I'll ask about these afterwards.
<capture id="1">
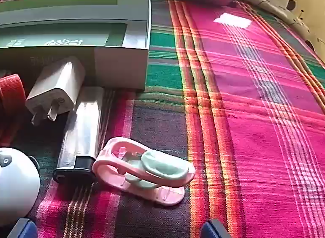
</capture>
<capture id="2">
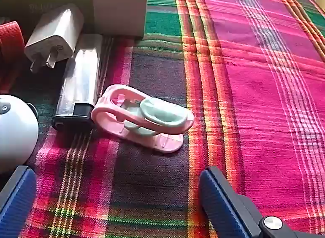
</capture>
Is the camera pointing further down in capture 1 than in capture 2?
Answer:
No
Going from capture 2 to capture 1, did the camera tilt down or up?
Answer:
Up
